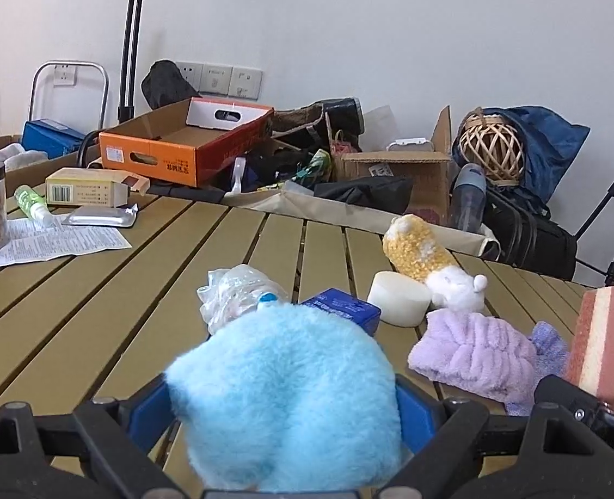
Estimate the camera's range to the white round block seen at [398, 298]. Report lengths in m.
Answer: I'd say 0.369 metres.
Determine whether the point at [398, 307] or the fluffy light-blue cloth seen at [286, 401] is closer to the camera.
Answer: The fluffy light-blue cloth seen at [286, 401], I think.
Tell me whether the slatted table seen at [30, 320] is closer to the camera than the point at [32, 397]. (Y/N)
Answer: N
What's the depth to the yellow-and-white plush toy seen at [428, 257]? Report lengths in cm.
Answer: About 39.8 centimetres.
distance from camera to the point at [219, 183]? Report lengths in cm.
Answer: It's 72.8 centimetres away.
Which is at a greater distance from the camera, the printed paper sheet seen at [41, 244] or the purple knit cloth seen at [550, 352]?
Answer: The printed paper sheet is the more distant one.
